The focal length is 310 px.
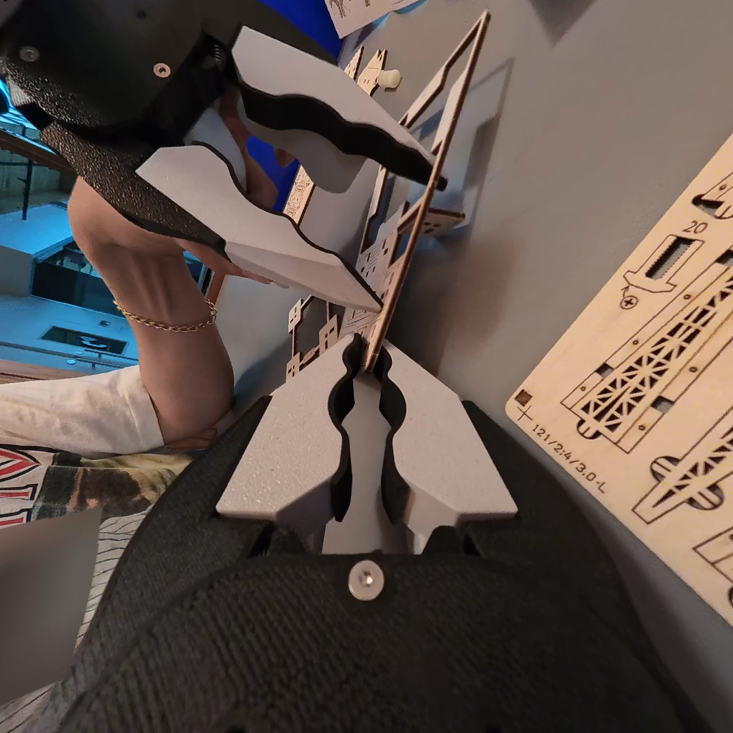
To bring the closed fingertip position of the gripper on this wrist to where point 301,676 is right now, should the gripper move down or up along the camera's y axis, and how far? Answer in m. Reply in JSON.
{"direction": "down", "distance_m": 0.055}

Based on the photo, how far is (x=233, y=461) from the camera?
7.4 centimetres

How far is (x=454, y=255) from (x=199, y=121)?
0.412ft

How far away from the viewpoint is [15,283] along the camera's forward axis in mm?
4033

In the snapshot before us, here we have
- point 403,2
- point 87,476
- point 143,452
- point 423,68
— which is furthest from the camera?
point 143,452

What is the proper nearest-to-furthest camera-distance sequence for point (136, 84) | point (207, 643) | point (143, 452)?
1. point (207, 643)
2. point (136, 84)
3. point (143, 452)

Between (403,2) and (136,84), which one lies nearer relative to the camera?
(136,84)

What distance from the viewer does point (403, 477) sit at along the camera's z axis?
70 millimetres

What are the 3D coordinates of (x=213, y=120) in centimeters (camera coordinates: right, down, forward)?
(-6.8, -11.0, 13.7)

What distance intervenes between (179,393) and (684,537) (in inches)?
13.88

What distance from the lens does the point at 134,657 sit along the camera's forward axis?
42 mm

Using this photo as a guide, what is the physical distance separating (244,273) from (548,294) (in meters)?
0.15

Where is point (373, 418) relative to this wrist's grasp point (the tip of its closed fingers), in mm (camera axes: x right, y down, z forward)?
(4, 42, 11)

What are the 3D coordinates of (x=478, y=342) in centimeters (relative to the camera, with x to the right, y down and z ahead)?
(4.4, -1.0, 12.2)

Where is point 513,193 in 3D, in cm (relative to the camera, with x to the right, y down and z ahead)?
(6.0, -7.0, 12.4)

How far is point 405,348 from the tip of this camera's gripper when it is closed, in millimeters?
21

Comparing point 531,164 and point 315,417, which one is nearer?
point 315,417

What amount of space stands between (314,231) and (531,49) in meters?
0.22

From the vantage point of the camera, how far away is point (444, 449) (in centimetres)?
7.8

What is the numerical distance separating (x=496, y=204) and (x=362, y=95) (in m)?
0.07

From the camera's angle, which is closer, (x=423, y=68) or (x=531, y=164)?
(x=531, y=164)

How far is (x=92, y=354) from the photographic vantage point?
3.89m

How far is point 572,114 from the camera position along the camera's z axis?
0.366ft

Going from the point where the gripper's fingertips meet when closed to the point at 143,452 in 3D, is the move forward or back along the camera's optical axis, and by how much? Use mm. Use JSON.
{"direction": "forward", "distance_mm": 180}

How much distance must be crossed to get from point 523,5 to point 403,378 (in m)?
0.19

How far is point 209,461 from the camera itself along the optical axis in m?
0.07

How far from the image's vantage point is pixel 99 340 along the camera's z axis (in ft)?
13.58
